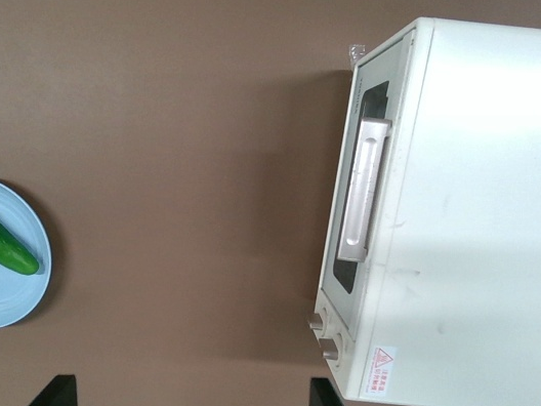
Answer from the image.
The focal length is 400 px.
Find the oven. Give the pixel, then the depth in metres. If it isn't there, say 'absent'.
(467,200), 0.346 metres

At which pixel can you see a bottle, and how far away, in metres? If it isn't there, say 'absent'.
absent

